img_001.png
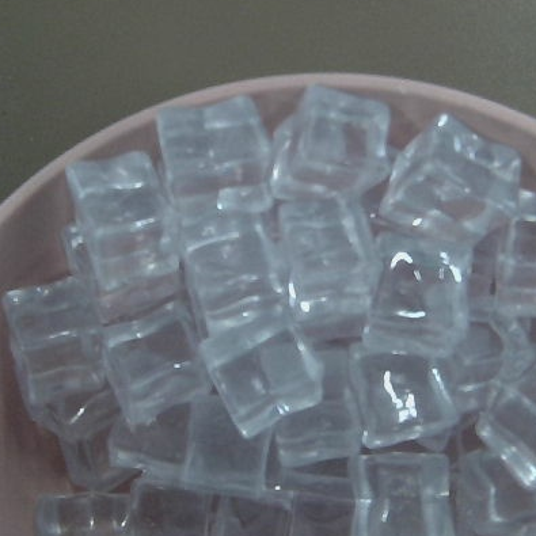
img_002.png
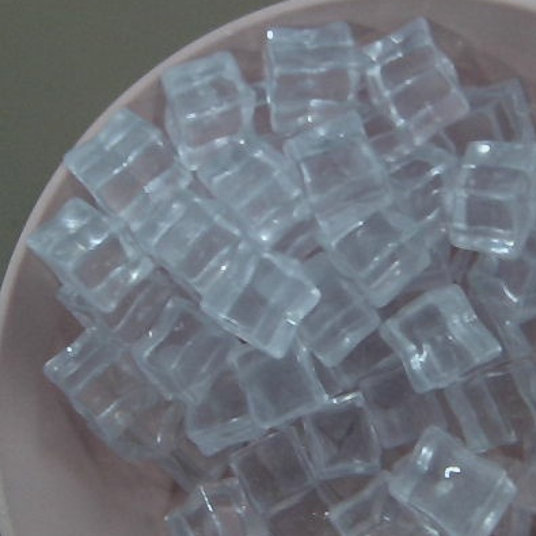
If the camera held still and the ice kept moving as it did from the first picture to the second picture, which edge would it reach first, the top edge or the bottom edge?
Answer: the bottom edge
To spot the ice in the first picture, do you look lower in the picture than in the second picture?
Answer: no
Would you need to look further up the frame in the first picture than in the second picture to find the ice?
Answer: yes
